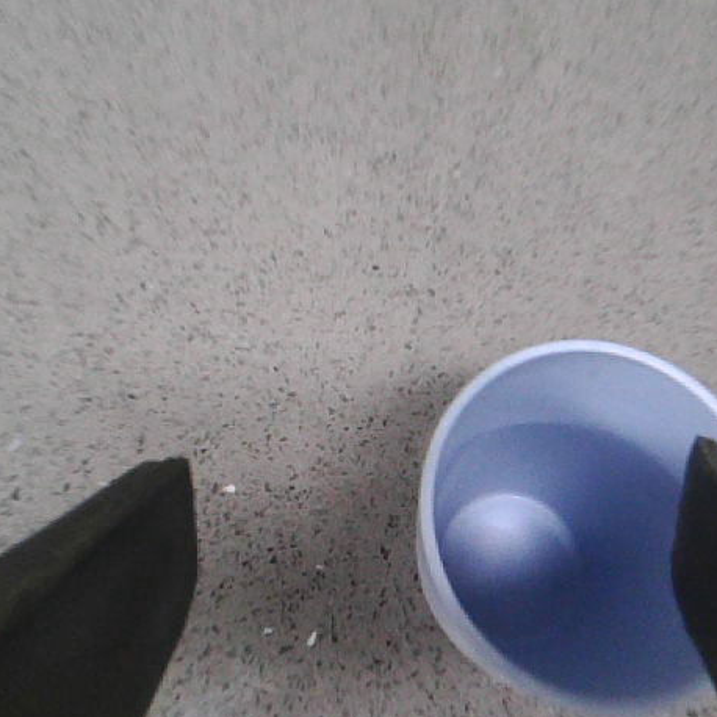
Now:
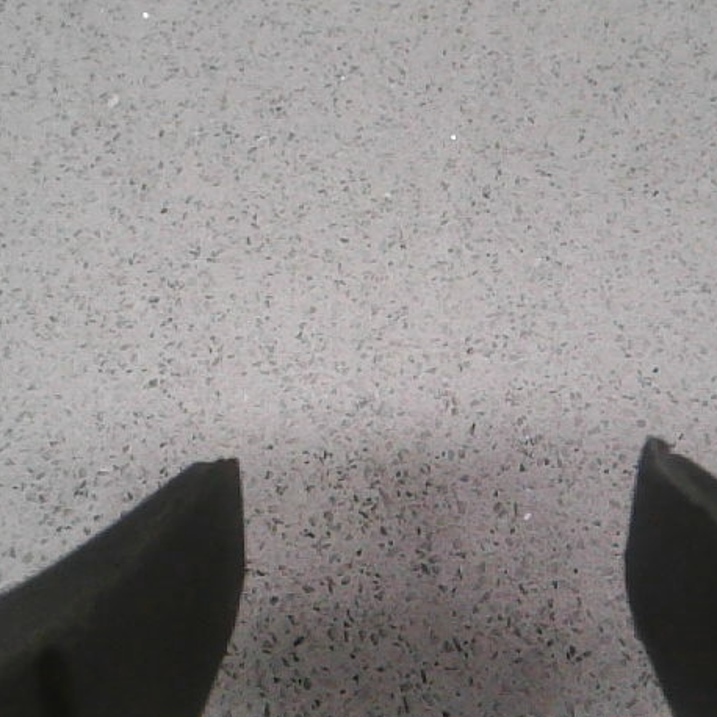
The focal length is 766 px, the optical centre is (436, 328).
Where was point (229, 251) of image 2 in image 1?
hidden
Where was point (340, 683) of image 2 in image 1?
out of view
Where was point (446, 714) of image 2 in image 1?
out of view
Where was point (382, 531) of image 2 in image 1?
out of view
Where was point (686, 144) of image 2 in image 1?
hidden
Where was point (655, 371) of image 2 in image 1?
out of view
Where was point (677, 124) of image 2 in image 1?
hidden
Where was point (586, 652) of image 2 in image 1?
out of view
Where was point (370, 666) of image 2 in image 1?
out of view
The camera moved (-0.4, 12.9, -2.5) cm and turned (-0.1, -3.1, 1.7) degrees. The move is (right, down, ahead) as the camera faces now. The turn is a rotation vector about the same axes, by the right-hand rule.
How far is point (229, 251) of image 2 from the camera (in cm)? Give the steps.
Match in image 1: hidden, so can't triangulate
Depth: about 26.8 cm
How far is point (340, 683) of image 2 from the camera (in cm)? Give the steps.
Match in image 1: out of view, so can't triangulate
Depth: about 21.4 cm
